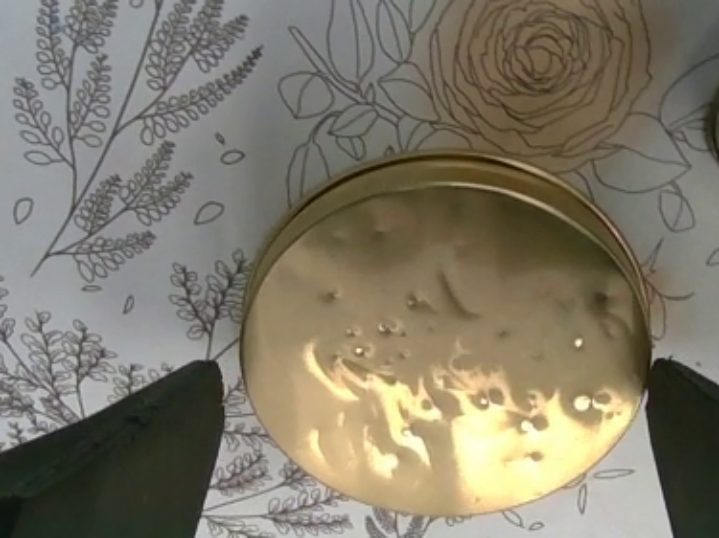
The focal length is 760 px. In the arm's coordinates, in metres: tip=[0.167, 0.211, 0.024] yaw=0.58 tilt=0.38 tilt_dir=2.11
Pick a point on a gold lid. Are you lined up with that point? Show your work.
Gold lid: pixel (447, 330)
Spot straight below the gripper: (434, 379)
Offset right in the image ≈ 0.002 m
Offset up in the image ≈ 0.014 m
Image right, in the arm's axes = (cos(yaw), sin(yaw)) = (cos(0.58), sin(0.58)) = (0.836, 0.548)
Image up, in the arm's axes = (-sin(yaw), cos(yaw)) = (-0.548, 0.836)
Move = offset right * image right + offset up * image up = 0.002 * (0.836, 0.548) + 0.014 * (-0.548, 0.836) = (-0.006, 0.013) m
Target = tip + move = (0.167, 0.211) + (-0.006, 0.013) = (0.161, 0.224) m
Length of the move = sqrt((-0.006)^2 + 0.013^2) = 0.014 m
Lined up (within 0.02 m)? 0.014 < 0.02, so yes
